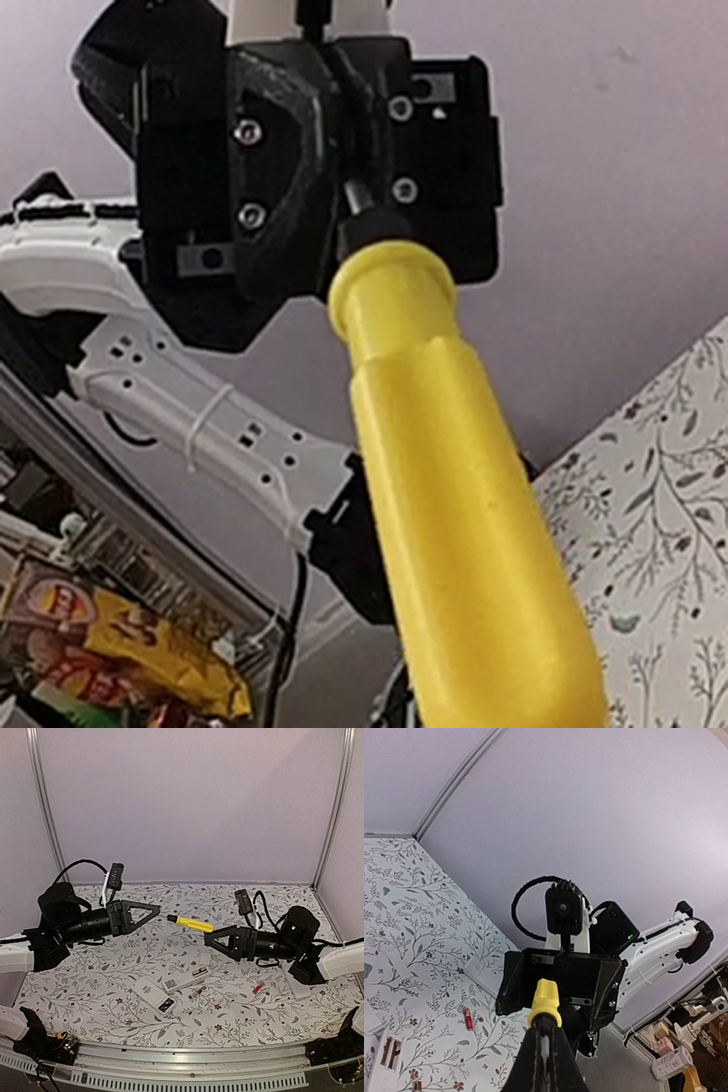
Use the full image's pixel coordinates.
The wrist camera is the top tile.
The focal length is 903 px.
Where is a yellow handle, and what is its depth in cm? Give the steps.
Pixel: (442, 505)
Opposite edges: (379, 542), (537, 500)
Size in the image = √((537 - 379)² + (542 - 500)²) = 163 px
Real size ≈ 1.6 cm
Depth = focal length · real size / size in the image = 903 · 1.6 / 163 = 8.9 cm
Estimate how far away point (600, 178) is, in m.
0.716
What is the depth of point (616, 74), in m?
0.693
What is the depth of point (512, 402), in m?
0.766
